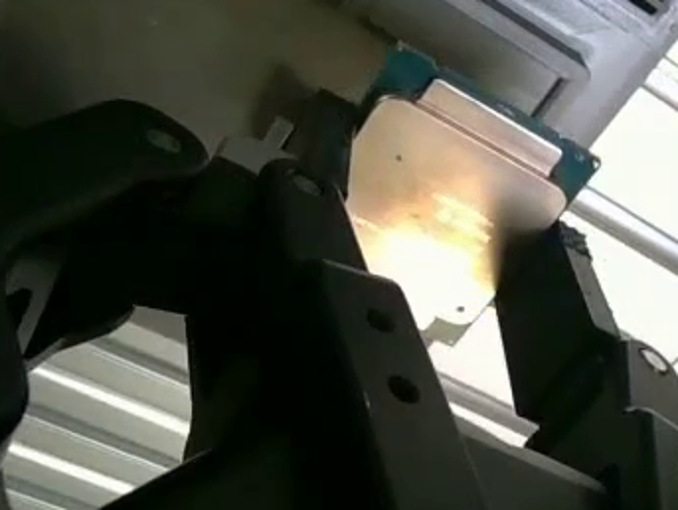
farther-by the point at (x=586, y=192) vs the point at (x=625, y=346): 9.5 centimeters.
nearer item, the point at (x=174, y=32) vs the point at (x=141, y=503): The point at (x=141, y=503).
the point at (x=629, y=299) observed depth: 23.4 centimeters.
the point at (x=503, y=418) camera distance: 26.3 centimeters.
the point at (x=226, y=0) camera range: 18.3 centimeters.
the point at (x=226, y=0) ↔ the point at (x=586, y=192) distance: 10.9 centimeters.
